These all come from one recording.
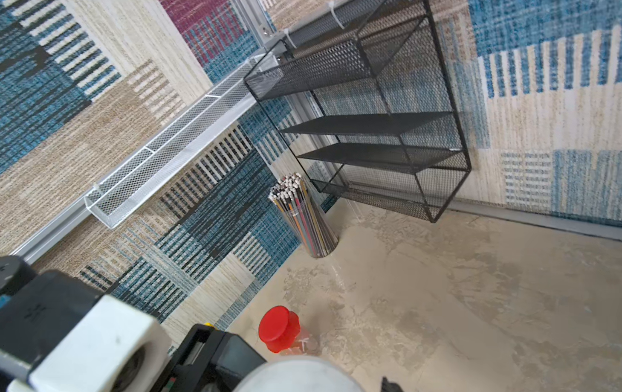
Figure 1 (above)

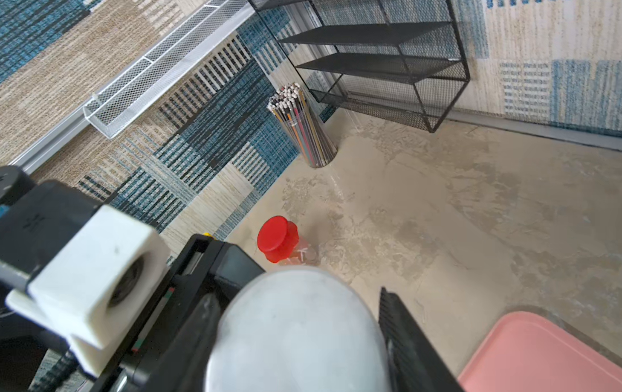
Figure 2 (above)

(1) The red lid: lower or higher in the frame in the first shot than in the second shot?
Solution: Lower
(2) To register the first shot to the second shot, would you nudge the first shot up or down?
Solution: Up
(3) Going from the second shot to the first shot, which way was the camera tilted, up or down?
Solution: Up
